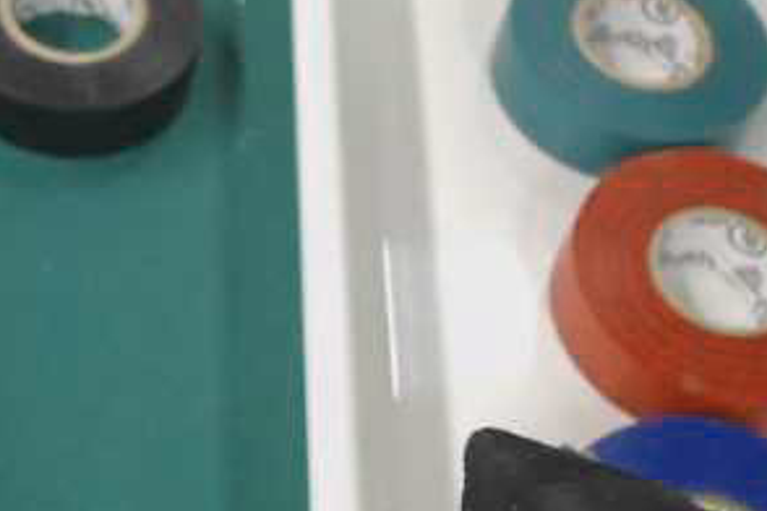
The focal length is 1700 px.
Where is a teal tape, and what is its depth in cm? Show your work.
Pixel: (669, 71)
Endpoints: (493, 77), (758, 19)
Span in the image = √((758 - 493)² + (77 - 19)²) = 271 px
Actual span ≈ 7.1 cm
Distance = focal length × actual span / span in the image = 1700 × 7.1 / 271 = 44.5 cm
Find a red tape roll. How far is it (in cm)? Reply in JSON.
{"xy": [710, 290], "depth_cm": 41.0}
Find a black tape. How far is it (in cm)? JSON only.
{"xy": [108, 102], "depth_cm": 40.4}
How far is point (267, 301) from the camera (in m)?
0.402
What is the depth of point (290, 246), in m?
0.410
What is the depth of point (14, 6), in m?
0.418
